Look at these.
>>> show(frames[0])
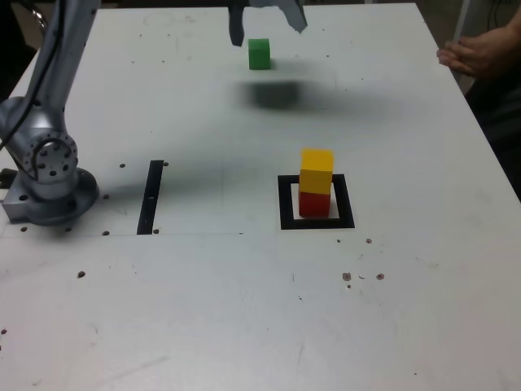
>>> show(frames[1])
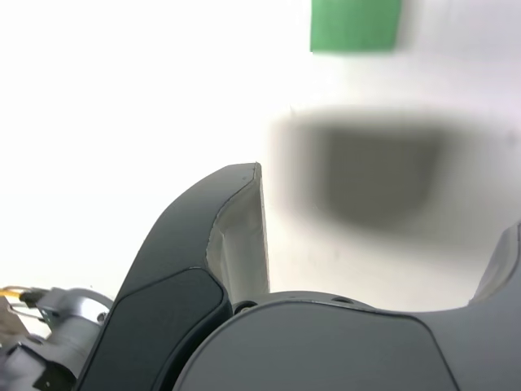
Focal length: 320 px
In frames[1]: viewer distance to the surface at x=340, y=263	0.27 metres
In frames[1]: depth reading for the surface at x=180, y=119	0.24 metres
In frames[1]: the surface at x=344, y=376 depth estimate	0.05 metres
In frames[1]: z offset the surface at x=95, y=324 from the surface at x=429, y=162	0.18 metres
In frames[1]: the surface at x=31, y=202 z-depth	0.33 metres
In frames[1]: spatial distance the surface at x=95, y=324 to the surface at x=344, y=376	0.42 metres
